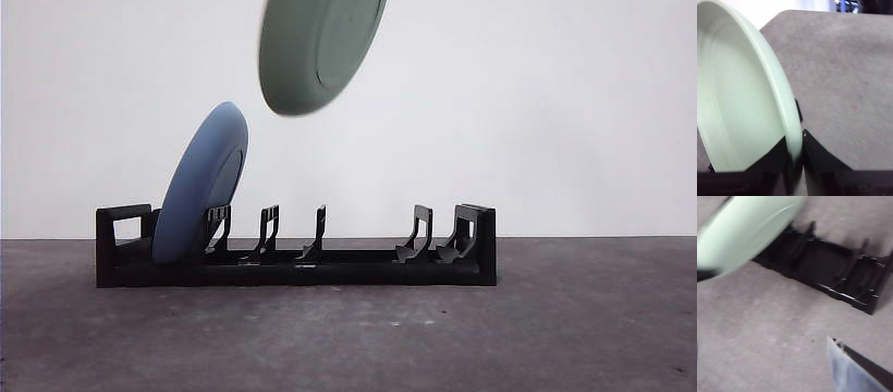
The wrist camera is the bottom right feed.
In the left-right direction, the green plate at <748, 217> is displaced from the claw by 2.4 centimeters left.
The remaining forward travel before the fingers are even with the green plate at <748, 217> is 23.8 centimeters.
